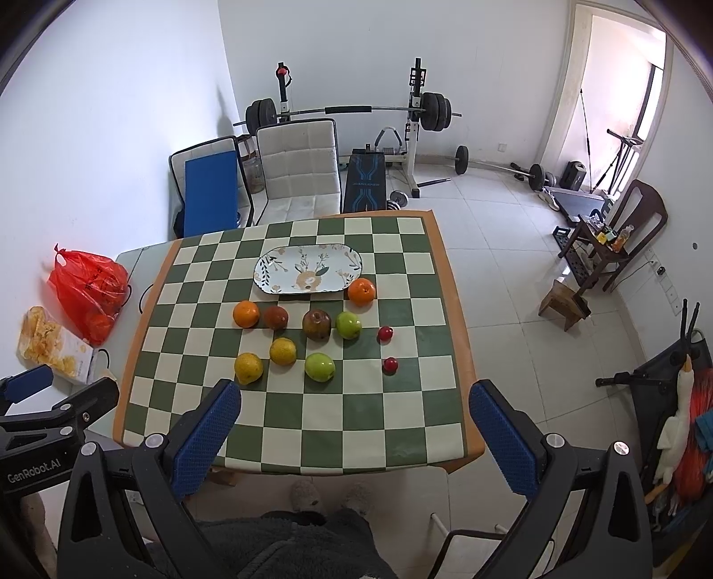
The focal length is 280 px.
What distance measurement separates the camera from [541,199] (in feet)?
6.979

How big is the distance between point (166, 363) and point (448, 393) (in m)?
0.660

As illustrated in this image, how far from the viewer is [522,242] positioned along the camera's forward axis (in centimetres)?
177.1

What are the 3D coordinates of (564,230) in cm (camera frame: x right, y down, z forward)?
(180.9, -61.4, 178.9)

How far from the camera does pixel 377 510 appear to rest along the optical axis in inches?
35.71

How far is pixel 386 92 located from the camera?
176.2cm

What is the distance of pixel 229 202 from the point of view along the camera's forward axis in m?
1.159

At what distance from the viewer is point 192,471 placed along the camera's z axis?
0.229 ft

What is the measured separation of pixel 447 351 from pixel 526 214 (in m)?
2.098

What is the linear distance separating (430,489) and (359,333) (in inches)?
34.99

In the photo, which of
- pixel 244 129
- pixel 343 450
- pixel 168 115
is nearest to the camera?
pixel 343 450

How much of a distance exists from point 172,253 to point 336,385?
70.3 cm

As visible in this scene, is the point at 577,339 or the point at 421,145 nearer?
the point at 577,339

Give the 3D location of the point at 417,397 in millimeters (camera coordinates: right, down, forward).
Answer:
(126, 189, 515)

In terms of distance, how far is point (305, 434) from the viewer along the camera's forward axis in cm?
47.9

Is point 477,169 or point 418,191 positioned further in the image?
point 477,169

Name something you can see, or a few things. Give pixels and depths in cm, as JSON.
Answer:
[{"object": "oval patterned plate", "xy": [308, 270], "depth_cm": 69.1}]

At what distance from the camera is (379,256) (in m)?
0.720
